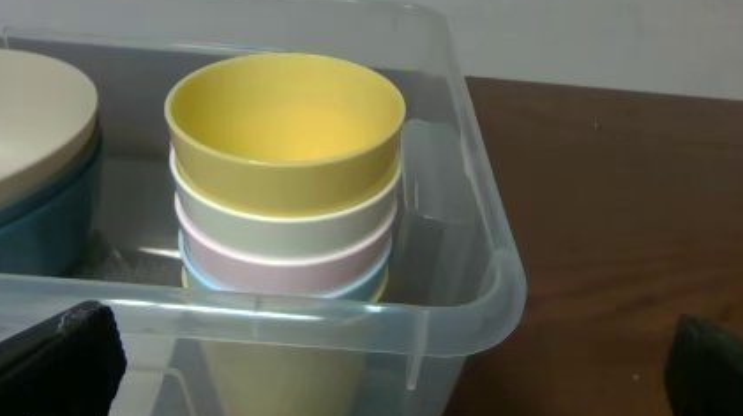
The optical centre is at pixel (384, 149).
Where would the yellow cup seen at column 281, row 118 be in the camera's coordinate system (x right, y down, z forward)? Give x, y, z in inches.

(-1.5, -0.4, 8.4)

